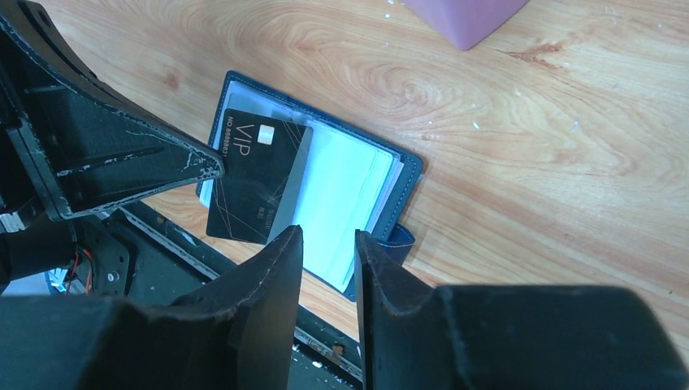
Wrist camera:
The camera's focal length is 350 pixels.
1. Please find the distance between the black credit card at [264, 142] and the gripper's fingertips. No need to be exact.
3 inches, roughly.
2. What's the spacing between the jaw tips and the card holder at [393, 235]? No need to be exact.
3 inches away.
